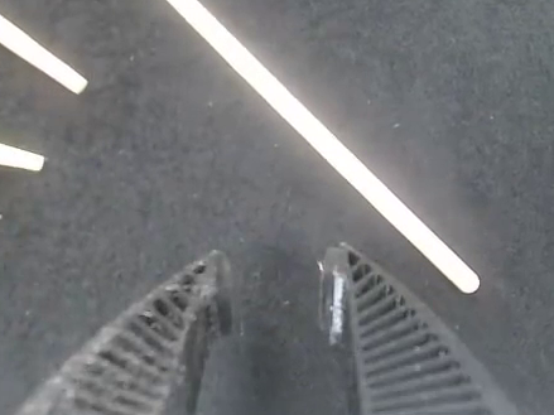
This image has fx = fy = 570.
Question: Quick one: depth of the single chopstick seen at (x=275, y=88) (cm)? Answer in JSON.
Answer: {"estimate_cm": 16.0}

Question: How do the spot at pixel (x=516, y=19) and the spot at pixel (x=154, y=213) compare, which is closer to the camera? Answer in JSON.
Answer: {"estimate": "spot at pixel (x=154, y=213)"}

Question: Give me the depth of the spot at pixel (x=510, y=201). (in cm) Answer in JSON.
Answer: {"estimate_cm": 16.6}

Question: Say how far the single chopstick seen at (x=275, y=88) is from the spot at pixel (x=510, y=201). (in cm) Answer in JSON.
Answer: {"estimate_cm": 7.5}

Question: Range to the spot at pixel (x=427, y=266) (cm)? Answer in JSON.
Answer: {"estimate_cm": 15.8}

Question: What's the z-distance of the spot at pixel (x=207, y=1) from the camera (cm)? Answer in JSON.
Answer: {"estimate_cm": 16.2}

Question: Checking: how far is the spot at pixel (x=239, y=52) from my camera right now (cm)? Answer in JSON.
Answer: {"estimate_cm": 16.1}

